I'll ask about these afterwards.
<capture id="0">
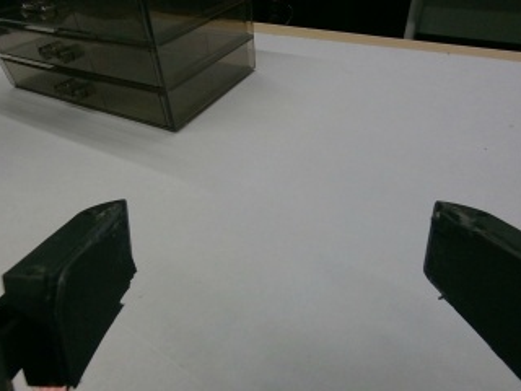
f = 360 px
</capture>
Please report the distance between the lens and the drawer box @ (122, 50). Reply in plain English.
Looks like 25.5cm.

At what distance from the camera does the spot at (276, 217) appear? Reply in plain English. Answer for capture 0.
It's about 20.9cm away.

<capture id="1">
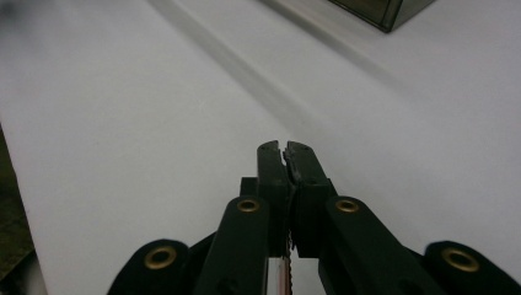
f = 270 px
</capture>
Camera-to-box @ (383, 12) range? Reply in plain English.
Close to 18.9cm.

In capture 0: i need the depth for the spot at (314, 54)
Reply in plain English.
Close to 38.4cm.

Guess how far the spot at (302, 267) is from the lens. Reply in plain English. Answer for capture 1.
Somewhere near 11.8cm.

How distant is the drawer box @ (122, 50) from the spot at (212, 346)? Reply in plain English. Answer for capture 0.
About 21.5cm.

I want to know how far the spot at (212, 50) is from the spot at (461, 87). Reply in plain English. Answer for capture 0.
Best guess: 21.6cm.

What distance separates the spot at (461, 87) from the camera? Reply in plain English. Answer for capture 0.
31.1cm or so.

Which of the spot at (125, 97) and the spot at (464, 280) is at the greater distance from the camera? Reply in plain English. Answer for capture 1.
That's the spot at (125, 97).

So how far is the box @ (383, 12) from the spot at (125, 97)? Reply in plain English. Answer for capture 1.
approx 19.5cm

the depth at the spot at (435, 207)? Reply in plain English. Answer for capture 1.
13.6cm, roughly.

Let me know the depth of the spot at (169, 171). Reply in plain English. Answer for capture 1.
I'd estimate 16.2cm.

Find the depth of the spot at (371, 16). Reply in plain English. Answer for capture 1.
I'd say 19.9cm.

